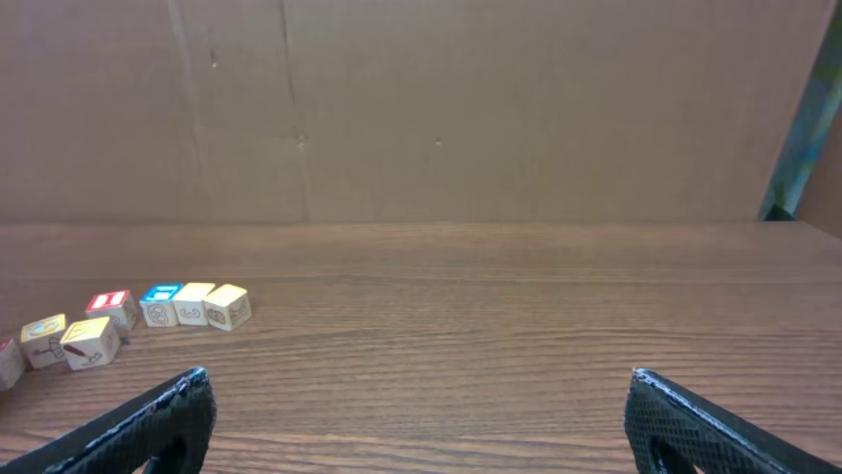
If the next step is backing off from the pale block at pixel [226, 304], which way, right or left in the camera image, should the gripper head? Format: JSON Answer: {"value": "right"}
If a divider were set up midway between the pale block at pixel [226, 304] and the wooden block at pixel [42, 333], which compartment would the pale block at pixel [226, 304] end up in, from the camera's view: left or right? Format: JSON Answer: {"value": "right"}
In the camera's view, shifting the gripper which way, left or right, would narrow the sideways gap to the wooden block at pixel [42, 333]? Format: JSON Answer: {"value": "left"}
